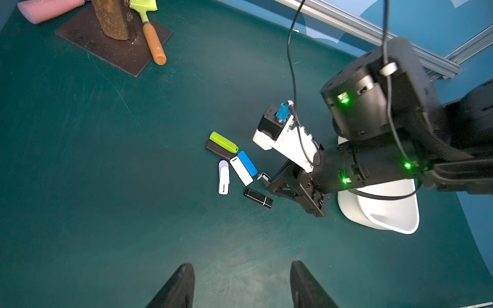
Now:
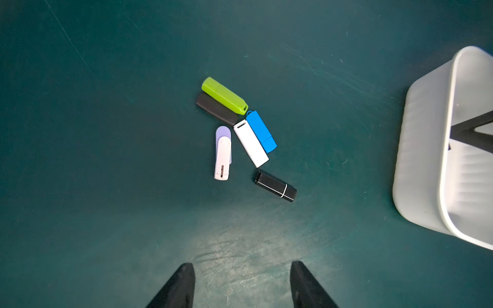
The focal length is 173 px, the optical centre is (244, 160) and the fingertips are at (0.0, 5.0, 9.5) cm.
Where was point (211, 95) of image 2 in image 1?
[216, 142]
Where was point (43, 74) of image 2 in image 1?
[113, 131]
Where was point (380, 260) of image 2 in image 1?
[336, 250]
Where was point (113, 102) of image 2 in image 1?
[154, 147]
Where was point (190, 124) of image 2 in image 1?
[202, 159]
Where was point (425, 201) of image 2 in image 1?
[358, 207]
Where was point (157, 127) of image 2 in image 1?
[181, 162]
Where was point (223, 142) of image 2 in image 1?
[224, 170]
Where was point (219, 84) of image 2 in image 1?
[220, 135]
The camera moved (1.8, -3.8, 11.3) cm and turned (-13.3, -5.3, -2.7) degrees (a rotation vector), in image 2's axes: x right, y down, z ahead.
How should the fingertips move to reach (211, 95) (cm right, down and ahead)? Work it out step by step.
Same point in image 1: (216, 142)
Lens distortion: small
With the camera's turn undone = (216, 142) rotated by (13.3, 5.3, 2.7) degrees = (233, 99)
Shift in x = 233 - 211 = 22 px
Pixels from centre = 233 - 244 = -11 px
Depth = (focal length * move right - pixels from centre * move ahead) / shift = (173 * 1.8 - (-11) * 11.3) / 22 = (311.4 - (-124.3)) / 22 = 435.7 / 22 = 19.8 cm
Right of the camera ≈ -3.7 cm
Down from the camera ≈ -7.0 cm
Offset = (right, down, depth) - fingertips = (-3.7, -7.0, 19.8) - (0.0, 5.0, 9.5) = (-3.7, -12.0, 10.3) cm
If I closed now, would that point be between the fingertips? no
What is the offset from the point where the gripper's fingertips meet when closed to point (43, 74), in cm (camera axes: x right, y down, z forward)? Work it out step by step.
Same point in image 1: (113, 131)
Lens distortion: small
With the camera's turn undone = (113, 131) rotated by (13.3, 5.3, 2.7) degrees = (131, 85)
Shift in x = 131 - 43 = 88 px
Pixels from centre = 131 - 244 = -113 px
Depth = (focal length * move right - pixels from centre * move ahead) / shift = (173 * 1.8 - (-113) * 11.3) / 88 = (311.4 - (-1276.9)) / 88 = 1588.3 / 88 = 18.0 cm
Right of the camera ≈ -21.0 cm
Down from the camera ≈ -8.6 cm
Offset = (right, down, depth) - fingertips = (-21.0, -8.6, 18.0) - (0.0, 5.0, 9.5) = (-21.0, -13.6, 8.5) cm
If I closed now, would that point be between the fingertips? no
